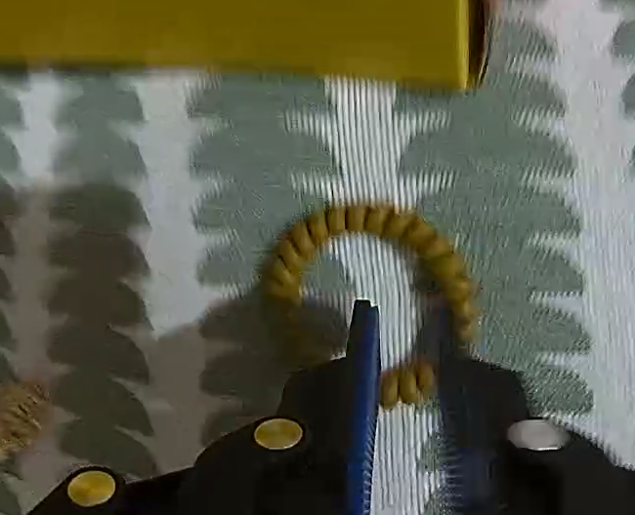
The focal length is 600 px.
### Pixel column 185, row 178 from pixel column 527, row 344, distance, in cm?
Around 11.0 cm.

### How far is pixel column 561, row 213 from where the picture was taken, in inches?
It's about 6.0 in away.

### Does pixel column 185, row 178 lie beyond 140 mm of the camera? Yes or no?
yes

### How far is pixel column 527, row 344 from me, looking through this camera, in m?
Around 0.153 m.

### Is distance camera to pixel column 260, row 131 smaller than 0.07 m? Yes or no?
no

